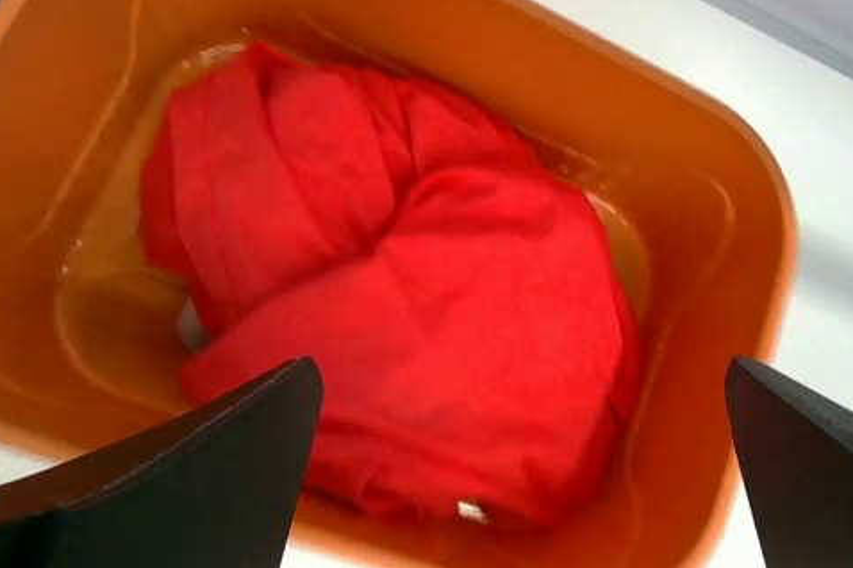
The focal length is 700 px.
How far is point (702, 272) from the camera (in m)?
0.442
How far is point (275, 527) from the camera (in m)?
0.125
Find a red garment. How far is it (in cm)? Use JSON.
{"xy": [400, 318], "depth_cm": 35.0}
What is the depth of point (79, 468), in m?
0.088
